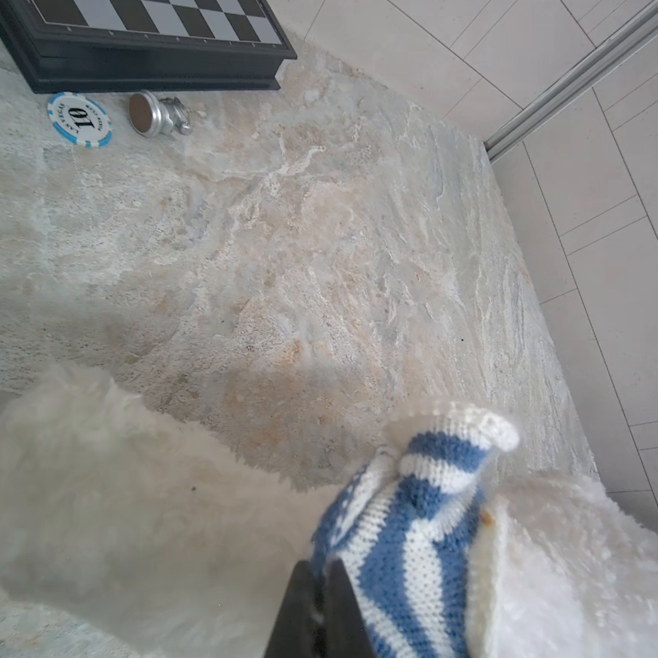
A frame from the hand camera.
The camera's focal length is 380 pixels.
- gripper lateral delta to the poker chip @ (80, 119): 16.7 centimeters left
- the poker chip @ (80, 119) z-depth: 27.6 centimeters
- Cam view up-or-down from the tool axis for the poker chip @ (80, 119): up
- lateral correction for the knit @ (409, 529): right
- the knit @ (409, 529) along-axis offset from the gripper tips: 1.2 centimeters
